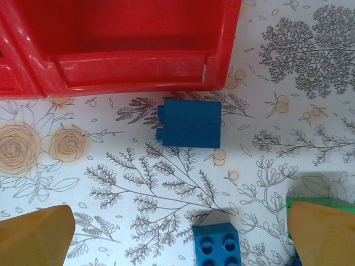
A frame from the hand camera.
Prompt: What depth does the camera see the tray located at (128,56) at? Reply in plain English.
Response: Measured from the camera, the tray located at (128,56) is 13.2 centimeters away.

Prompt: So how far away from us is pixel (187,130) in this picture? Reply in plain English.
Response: The image puts pixel (187,130) at a depth of 14.4 centimeters.

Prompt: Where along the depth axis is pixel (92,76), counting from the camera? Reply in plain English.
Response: The depth of pixel (92,76) is 13.7 centimeters.

